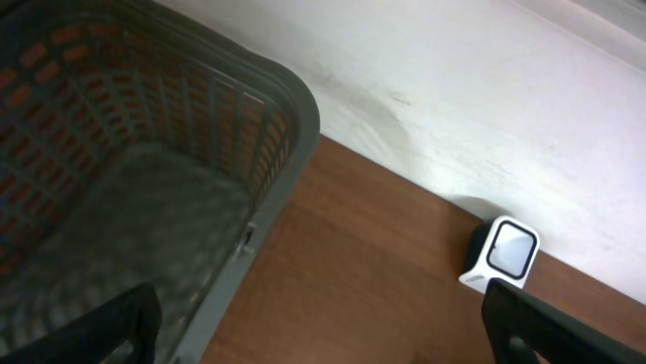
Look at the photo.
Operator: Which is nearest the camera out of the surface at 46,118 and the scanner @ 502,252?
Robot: The surface at 46,118
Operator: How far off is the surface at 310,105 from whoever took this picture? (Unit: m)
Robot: ~0.315 metres
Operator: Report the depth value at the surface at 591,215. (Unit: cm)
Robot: ~52.8 centimetres
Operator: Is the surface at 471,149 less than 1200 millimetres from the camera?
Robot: Yep
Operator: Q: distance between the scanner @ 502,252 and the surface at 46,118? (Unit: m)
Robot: ~0.664 metres
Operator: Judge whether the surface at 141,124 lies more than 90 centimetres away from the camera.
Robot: Nope
